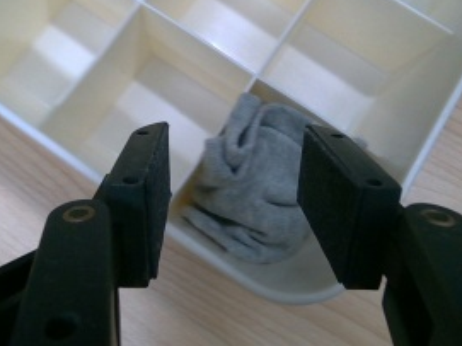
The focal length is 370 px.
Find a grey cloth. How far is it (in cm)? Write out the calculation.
Position in the image: (244, 212)
Endpoints: (235, 255), (282, 105)
Apparent size = √((282 - 235)² + (255 - 105)²) = 157 px
True size ≈ 6.3 cm
Depth = focal length × true size / apparent size = 370 × 6.3 / 157 = 14.8 cm
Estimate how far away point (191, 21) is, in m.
0.204
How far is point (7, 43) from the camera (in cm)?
18.3
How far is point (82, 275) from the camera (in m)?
0.054
